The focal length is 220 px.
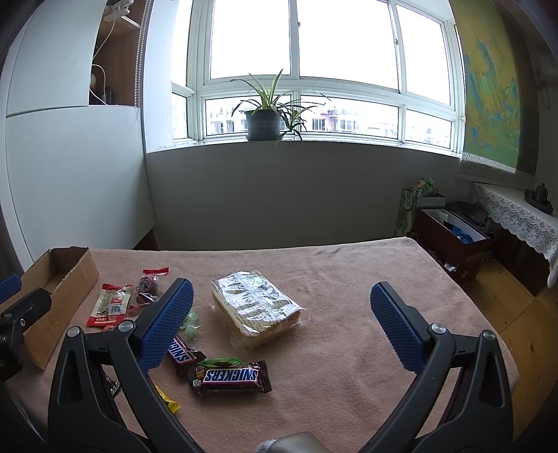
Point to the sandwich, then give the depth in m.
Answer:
(256, 307), 0.239 m

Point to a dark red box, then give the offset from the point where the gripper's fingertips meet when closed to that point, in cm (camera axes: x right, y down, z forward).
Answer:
(453,237), offset (58.7, 2.3, 42.0)

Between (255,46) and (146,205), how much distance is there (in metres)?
1.335

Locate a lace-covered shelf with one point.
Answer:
(516, 216)

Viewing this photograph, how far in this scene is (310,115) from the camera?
4.711ft

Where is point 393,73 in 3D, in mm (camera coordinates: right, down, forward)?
(949, -1221, 1288)

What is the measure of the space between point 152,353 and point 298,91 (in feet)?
5.307

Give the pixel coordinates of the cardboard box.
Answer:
(59, 296)

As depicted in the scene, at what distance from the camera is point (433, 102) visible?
1336 mm

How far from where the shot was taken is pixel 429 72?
124.0 cm

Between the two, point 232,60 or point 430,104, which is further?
point 430,104

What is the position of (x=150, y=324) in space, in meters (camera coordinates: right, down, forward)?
(-0.051, 0.042, 0.067)

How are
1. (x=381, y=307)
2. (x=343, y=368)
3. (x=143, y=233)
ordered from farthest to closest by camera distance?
(x=143, y=233) > (x=343, y=368) > (x=381, y=307)

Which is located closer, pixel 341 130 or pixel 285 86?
pixel 285 86

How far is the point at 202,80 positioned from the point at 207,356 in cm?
162.4

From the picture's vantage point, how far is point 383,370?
174mm

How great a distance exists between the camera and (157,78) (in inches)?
28.05

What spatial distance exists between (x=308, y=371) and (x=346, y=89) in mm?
1679

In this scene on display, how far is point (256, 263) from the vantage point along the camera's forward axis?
15.10 inches

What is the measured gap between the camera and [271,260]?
39.3 cm

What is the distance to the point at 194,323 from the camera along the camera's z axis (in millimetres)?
247
